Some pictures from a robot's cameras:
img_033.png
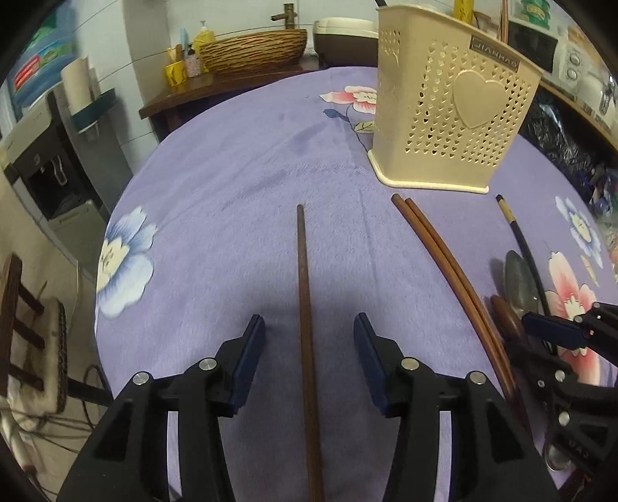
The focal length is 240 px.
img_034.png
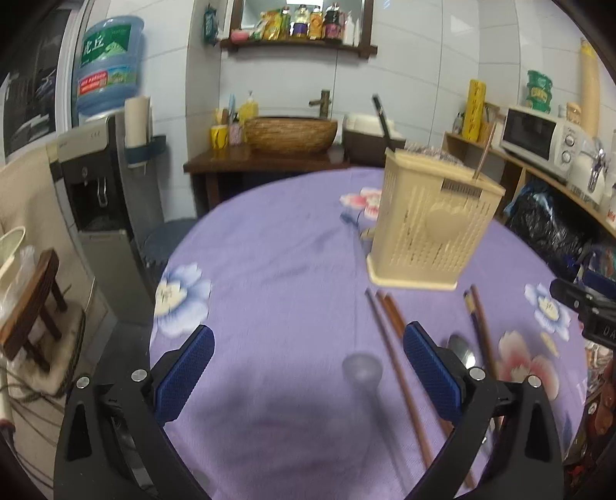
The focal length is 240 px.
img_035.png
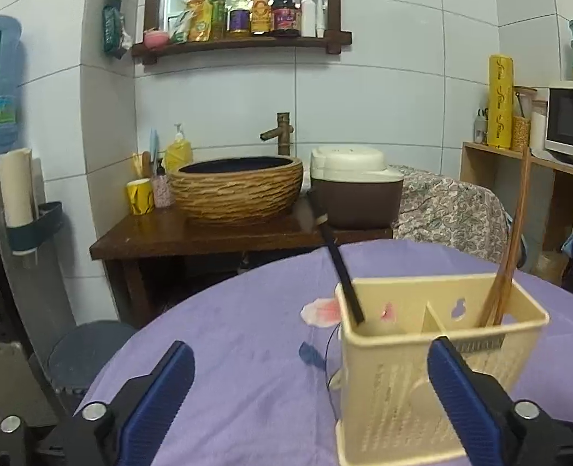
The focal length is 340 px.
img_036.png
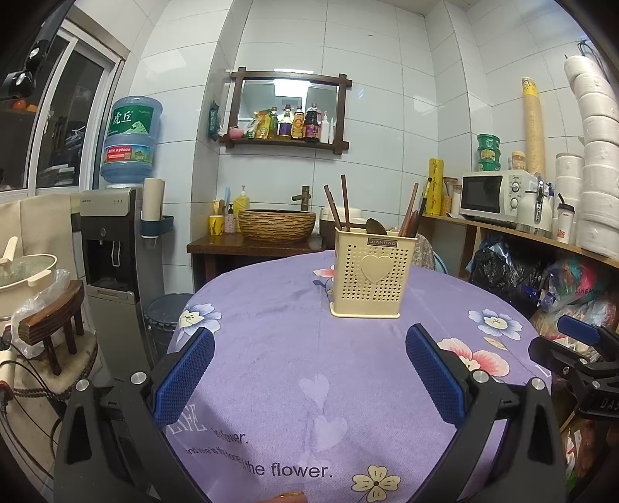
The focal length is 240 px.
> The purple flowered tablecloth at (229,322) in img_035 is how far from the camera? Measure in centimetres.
Roughly 44.9 cm
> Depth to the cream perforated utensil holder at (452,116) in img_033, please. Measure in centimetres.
Roughly 13.1 cm
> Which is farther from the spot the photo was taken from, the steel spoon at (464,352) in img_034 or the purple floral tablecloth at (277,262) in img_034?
The purple floral tablecloth
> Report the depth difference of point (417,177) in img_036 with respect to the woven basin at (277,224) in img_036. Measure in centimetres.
Roughly 45.1 cm
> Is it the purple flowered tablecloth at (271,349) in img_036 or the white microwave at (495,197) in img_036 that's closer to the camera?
The purple flowered tablecloth
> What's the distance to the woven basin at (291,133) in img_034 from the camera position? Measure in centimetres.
Roughly 73.9 cm
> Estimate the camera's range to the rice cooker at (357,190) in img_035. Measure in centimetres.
Roughly 75.2 cm
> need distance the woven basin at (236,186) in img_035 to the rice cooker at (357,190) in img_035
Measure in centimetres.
Roughly 28.4 cm
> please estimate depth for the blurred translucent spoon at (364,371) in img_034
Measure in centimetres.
Roughly 19.4 cm
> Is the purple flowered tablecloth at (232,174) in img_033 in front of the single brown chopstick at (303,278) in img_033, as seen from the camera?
No
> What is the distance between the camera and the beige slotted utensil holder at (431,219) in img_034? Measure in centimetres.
Roughly 22.7 cm
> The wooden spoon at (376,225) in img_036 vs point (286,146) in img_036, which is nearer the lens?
The wooden spoon at (376,225) in img_036
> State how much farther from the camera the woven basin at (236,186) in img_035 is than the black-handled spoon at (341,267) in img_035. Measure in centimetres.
Roughly 56.1 cm
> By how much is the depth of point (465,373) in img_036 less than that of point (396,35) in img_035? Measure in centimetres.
101.0 cm
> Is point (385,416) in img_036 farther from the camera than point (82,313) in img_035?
No
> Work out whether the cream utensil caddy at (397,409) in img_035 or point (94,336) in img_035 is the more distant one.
Point (94,336) in img_035
